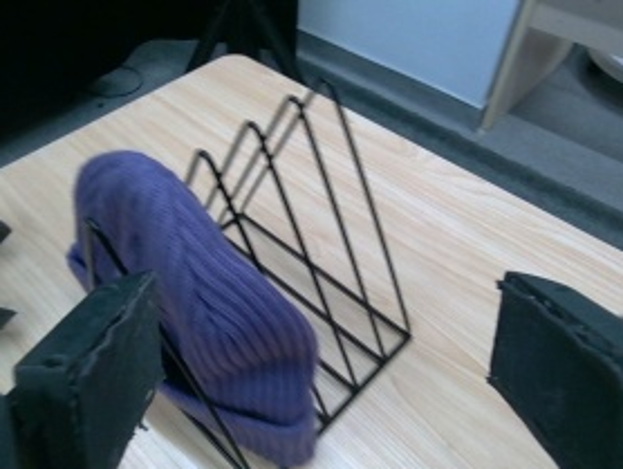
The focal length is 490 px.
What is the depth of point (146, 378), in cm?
9.0
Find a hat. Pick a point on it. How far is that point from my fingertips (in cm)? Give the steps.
Where the fingertips would meet: pixel (324, 297), depth: about 11.2 cm
Hat: pixel (198, 297), depth: about 21.2 cm
Forward = object depth - fingertip depth = 21.2 - 11.2 = 10.0 cm
Right of the fingertips: about -4.7 cm
Down from the fingertips: about 0.6 cm
Straight-line distance = sqrt(forward^2 + right^2 + down^2) = sqrt(10.0^2 + (-4.7)^2 + 0.6^2) = 11.1 cm
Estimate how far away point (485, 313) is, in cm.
38.5
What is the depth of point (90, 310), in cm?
8.1
